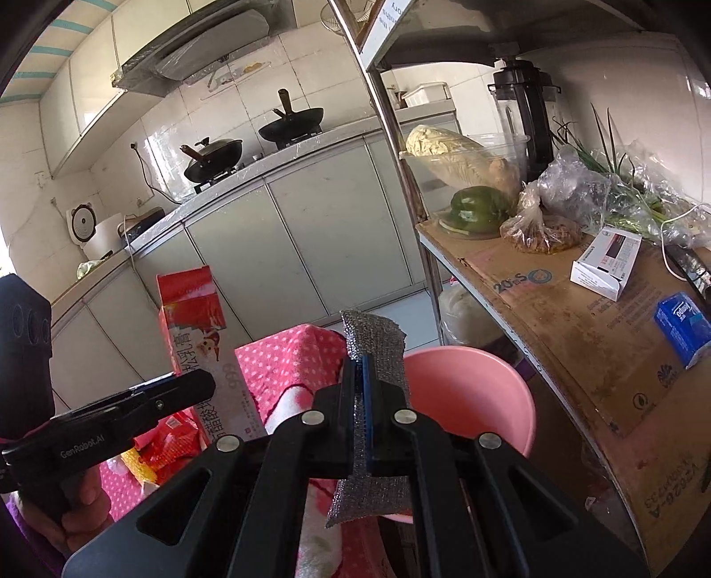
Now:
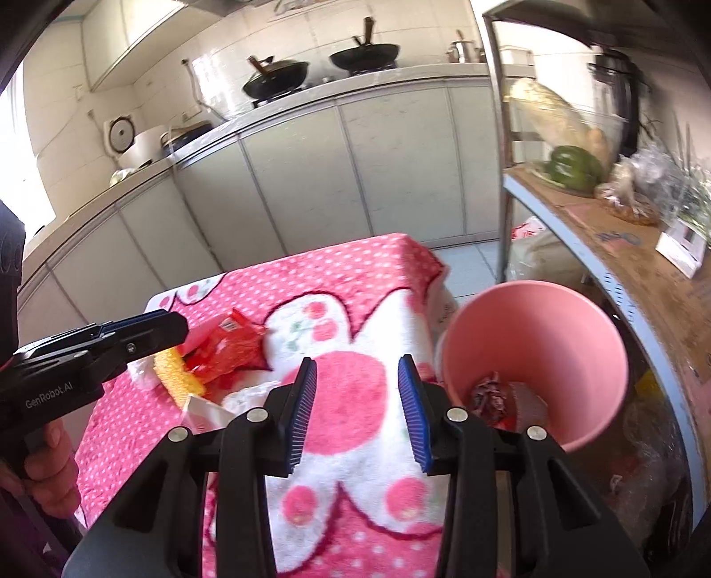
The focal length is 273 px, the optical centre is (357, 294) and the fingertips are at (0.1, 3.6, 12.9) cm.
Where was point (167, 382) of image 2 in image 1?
[131, 470]
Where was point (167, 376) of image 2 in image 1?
[130, 465]
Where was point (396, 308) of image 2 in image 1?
[287, 405]
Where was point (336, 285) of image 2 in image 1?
[251, 382]
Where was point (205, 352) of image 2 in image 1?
[157, 445]
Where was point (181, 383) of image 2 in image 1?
[138, 471]
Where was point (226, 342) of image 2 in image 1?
[171, 437]
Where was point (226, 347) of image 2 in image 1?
[171, 441]
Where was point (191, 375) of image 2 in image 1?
[145, 465]
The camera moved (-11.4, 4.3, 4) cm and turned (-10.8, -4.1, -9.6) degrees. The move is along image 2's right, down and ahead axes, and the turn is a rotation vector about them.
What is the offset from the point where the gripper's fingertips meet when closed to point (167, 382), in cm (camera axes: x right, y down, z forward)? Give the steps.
In image 1: (131, 470)
Lens distortion: too large to triangulate
Estimated depth ≈ 22.7 cm
Right of the camera ≈ -20.0 cm
Down from the camera ≈ 9.3 cm
Offset = (right, down, depth) - fingertips = (-20.0, 9.3, 22.7) - (0.1, 3.6, 12.9) = (-20.1, 5.7, 9.8) cm
Between the fingers? no
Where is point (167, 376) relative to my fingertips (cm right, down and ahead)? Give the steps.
In image 1: (130, 465)
Lens distortion: too large to triangulate
Estimated depth ≈ 22.5 cm
Right of the camera ≈ -19.8 cm
Down from the camera ≈ 8.6 cm
Offset = (right, down, depth) - fingertips = (-19.8, 8.6, 22.5) - (0.1, 3.6, 12.9) = (-19.9, 5.0, 9.6) cm
Between the fingers? no
